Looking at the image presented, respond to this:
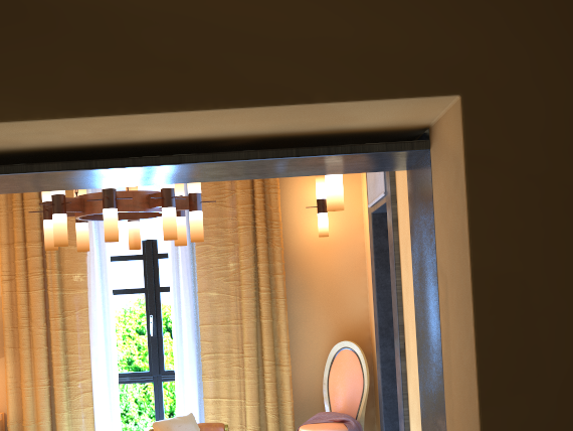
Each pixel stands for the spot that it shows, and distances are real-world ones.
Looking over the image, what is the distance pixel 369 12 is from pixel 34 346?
530cm

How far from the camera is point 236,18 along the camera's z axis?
2.98 meters

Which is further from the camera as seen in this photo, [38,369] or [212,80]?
[38,369]

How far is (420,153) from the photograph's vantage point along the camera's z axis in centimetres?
360

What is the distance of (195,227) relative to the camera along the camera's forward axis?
5.79 metres

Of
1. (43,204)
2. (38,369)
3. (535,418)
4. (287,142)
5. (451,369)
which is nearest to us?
(535,418)

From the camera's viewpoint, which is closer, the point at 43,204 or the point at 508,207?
the point at 508,207

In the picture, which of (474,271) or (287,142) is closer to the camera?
(474,271)

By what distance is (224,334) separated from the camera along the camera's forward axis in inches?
296

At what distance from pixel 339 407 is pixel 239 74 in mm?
4881

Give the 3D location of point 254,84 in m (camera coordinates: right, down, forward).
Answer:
(-0.10, -0.43, 2.97)

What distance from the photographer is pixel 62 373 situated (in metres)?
7.38

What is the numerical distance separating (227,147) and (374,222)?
339cm

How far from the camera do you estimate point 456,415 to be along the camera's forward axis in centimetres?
323

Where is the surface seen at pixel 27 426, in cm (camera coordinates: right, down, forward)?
(-218, 177, 732)

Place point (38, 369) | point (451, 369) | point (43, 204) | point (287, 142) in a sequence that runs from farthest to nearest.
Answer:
point (38, 369) > point (43, 204) > point (287, 142) > point (451, 369)

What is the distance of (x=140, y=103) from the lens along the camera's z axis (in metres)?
2.95

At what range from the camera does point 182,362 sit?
7548mm

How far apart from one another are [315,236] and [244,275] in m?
0.73

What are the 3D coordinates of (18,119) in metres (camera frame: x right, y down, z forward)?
(-0.88, -0.31, 2.94)

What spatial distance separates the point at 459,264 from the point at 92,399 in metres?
5.09

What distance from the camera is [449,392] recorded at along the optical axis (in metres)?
3.34

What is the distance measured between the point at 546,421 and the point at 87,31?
6.46 ft
